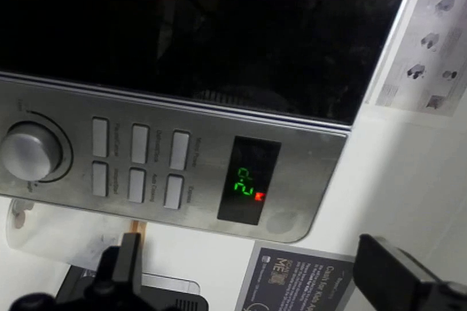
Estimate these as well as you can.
To grasp the round knob, the gripper must open about 3.0 centimetres.
To fit around the dark display located at column 255, row 153, the fingers should spread 2.4 centimetres.
From where the picture was taken, the dark display located at column 255, row 153 is about 22.1 centimetres away.
